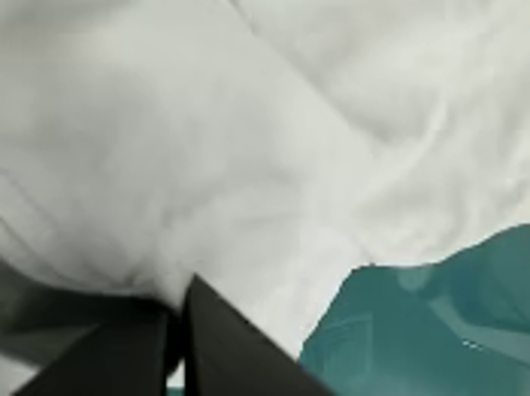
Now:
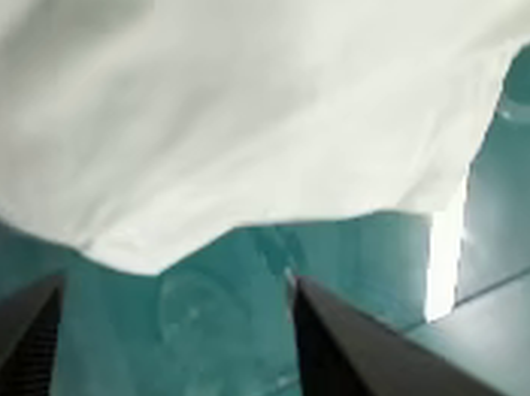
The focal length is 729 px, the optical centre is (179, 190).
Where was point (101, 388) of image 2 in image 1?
out of view
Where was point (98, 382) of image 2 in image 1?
out of view
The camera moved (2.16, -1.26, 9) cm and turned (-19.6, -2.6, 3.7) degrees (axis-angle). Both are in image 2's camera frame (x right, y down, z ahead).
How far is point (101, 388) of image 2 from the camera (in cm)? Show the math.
Same point in image 1: out of view, so can't triangulate
Estimated depth ~ 33.7 cm
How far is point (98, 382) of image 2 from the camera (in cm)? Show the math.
Same point in image 1: out of view, so can't triangulate
Estimated depth ~ 33.5 cm
